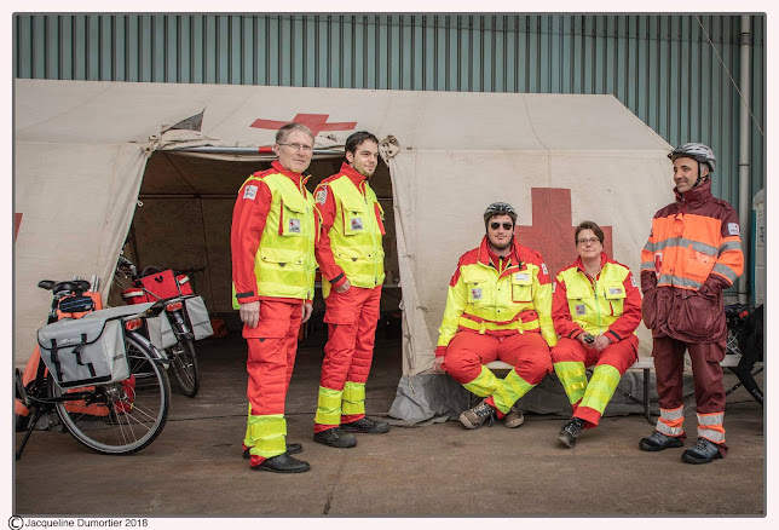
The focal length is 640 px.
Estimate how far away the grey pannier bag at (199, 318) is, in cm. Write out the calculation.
Endpoints: (192, 296), (204, 338)
Real span: about 31.5 cm
Apparent span = sqrt((204 - 192)^2 + (338 - 296)^2) = 44 px
Depth = focal length * real span / apparent span = 640 * 31.5 / 44 = 458.2 cm
